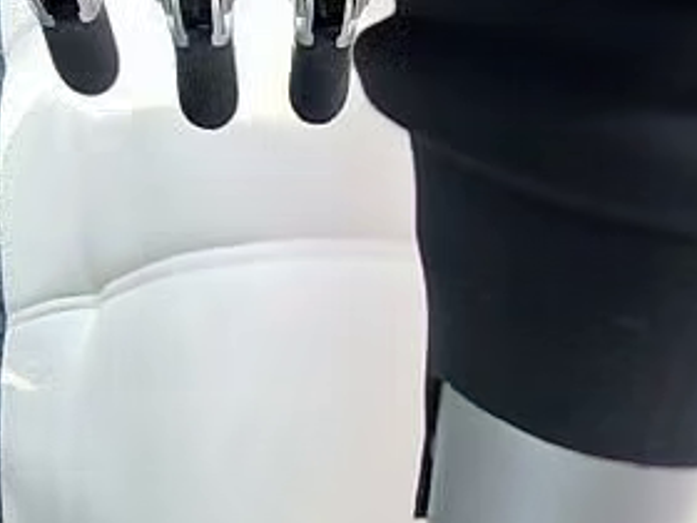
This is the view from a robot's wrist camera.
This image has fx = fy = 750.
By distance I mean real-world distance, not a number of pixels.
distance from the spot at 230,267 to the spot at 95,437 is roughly 12.2 cm
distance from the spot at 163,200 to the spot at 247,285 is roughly 6.9 cm
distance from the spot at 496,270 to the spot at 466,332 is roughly 0.7 cm
